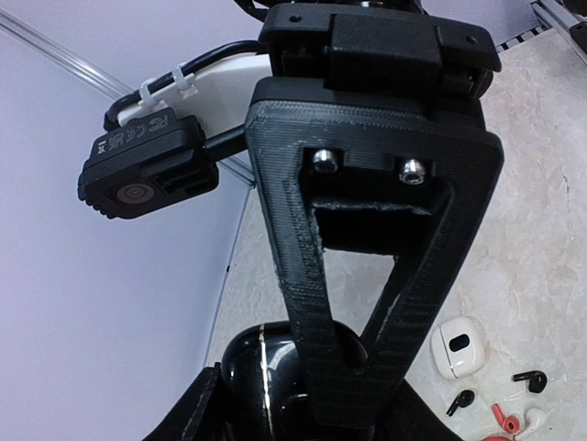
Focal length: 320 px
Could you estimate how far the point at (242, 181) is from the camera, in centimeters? 82.2 cm, roughly.
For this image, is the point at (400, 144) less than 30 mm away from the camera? No.
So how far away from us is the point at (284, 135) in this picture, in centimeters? About 7.2 cm from the camera.
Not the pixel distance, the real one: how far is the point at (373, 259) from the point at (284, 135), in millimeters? Roughly 341 mm in a straight line.
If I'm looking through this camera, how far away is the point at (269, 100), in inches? That's 2.9 in.
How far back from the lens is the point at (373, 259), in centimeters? About 39.0 cm from the camera.
